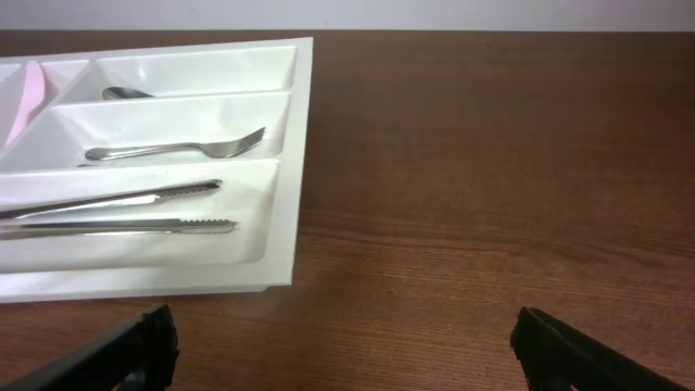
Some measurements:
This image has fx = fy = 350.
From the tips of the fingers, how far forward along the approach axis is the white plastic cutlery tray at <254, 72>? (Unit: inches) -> 15.2 in.
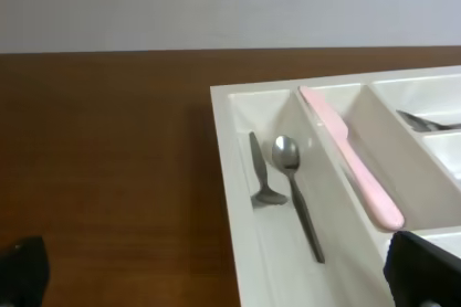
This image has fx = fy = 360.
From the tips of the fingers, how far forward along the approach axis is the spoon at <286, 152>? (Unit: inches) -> 9.9 in.
